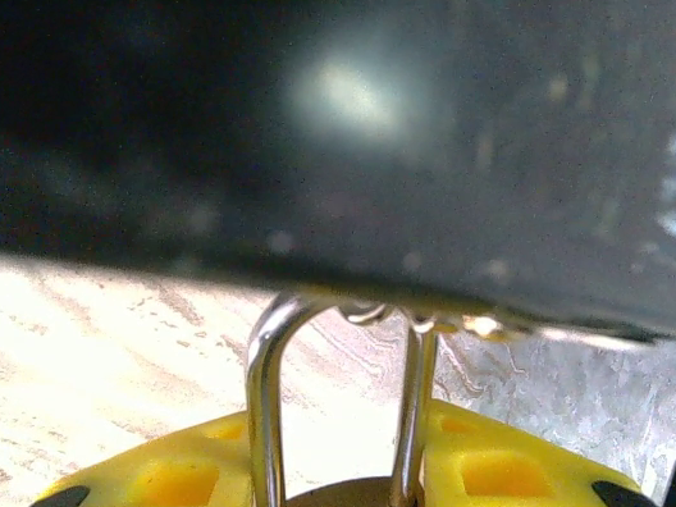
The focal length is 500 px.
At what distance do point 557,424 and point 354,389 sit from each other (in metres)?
0.131

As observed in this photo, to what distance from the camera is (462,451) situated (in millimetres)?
72

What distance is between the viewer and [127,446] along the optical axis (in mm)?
105

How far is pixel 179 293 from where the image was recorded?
4.10 inches

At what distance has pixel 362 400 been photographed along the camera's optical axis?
0.148m

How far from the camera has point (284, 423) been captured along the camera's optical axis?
13.1 cm

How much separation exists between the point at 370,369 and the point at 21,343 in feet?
0.298

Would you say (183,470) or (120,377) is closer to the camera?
(183,470)

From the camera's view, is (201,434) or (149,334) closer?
(201,434)

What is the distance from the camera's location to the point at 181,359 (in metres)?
0.108

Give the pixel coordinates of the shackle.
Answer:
(264, 401)

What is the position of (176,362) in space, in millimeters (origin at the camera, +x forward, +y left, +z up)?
(107, 35, -23)

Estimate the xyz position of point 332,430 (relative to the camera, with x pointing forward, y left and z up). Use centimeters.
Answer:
(14.3, 0.2, -5.0)

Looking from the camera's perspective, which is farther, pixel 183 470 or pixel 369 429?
pixel 369 429

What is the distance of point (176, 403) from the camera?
0.360 feet

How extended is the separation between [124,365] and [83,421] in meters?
0.013

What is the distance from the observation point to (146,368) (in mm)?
103
